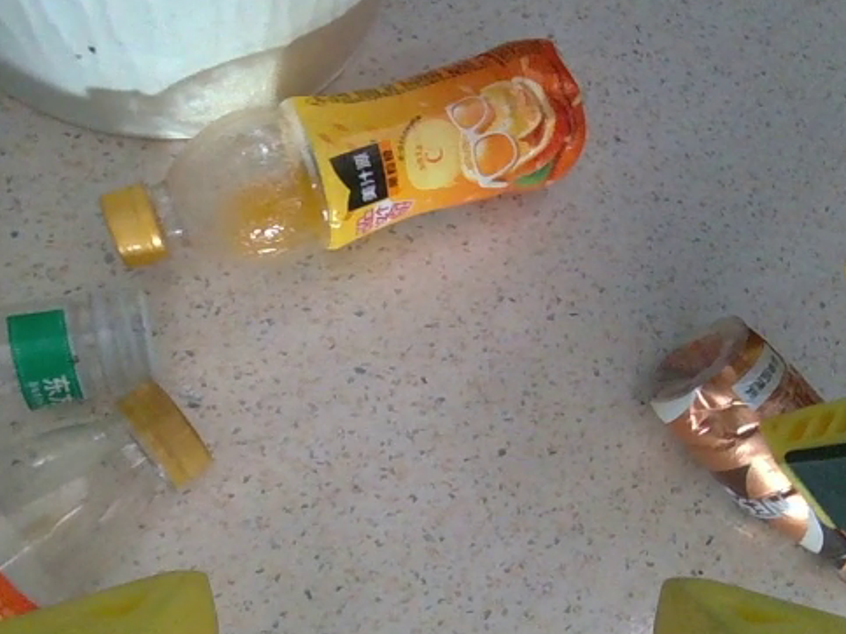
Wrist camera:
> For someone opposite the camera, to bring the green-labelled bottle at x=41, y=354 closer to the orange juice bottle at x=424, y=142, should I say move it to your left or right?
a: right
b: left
b
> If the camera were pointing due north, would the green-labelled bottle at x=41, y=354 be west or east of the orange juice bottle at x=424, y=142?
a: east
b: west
b
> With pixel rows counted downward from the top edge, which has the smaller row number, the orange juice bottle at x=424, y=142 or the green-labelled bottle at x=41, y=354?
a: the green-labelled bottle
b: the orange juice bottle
b
